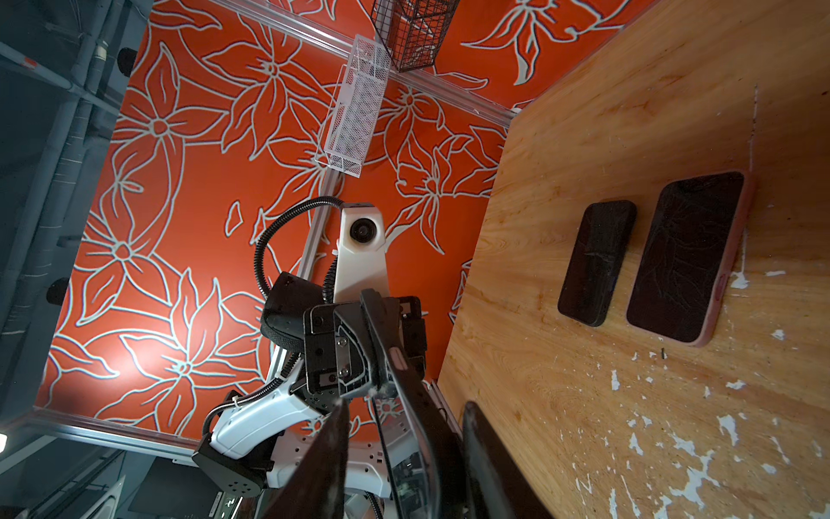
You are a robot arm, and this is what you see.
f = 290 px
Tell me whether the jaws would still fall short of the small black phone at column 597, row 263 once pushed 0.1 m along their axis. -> Yes.
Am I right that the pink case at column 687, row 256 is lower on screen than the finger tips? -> No.
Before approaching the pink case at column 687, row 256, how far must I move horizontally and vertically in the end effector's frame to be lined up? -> Right: 0.266 m / down: 0.039 m.
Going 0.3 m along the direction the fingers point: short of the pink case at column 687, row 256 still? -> No.
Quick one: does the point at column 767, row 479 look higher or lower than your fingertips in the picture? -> Lower.
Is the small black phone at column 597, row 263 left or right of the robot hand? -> Right.
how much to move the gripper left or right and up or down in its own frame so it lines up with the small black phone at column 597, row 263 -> Right: 0.248 m / down: 0.092 m.
